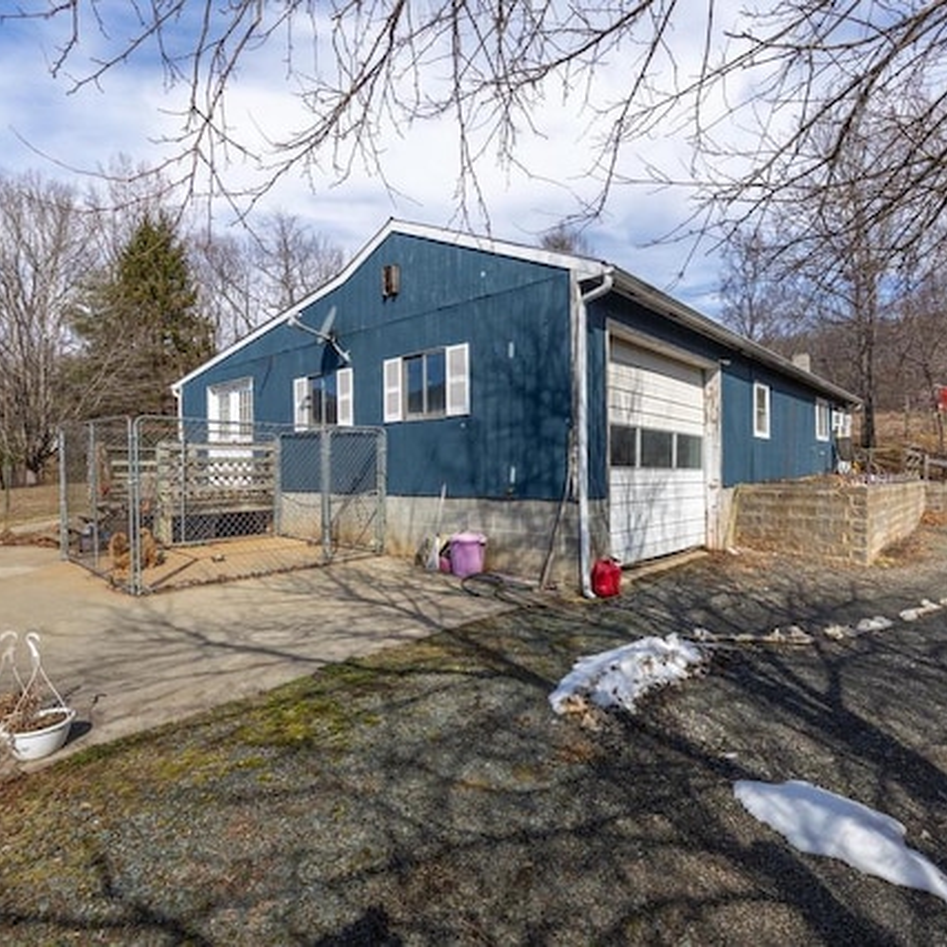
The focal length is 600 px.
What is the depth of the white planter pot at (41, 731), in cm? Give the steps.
Opposite edges: (7, 745), (74, 723)
Real size ~ 35.7 cm
Apparent size = sqrt((74 - 7)**2 + (745 - 723)**2) = 71 px
Distance = focal length * real size / apparent size = 600 * 35.7 / 71 = 301.7 cm
